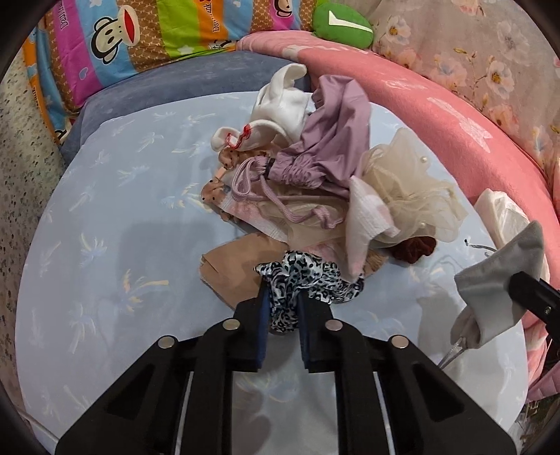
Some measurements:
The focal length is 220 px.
### Which one is more distant from the lens: pixel (415, 102) or the leopard-print cloth at (305, 278)?
That would be pixel (415, 102).

### Which sits closer to the camera, pixel (187, 91) or pixel (291, 370), in this frame?
Going with pixel (291, 370).

### How far off is pixel (149, 97) from whoever took this picture?
I'd say 0.363m.

### how far apart the leopard-print cloth at (305, 278) and pixel (187, 91)
0.534m or so.

